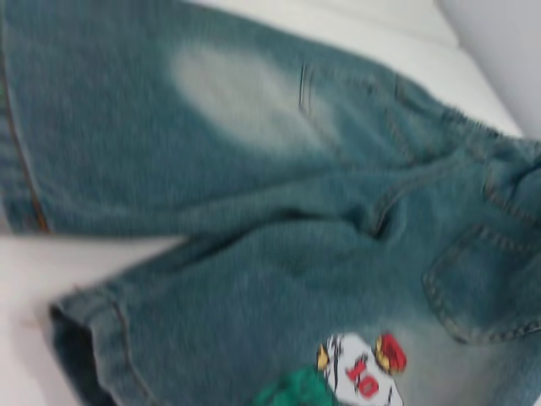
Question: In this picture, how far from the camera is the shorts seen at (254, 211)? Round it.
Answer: Around 11 inches.

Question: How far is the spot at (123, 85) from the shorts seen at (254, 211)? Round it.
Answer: Around 4 inches.

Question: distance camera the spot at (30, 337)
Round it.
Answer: Around 8 inches.

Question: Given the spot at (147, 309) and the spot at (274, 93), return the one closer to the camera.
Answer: The spot at (147, 309).

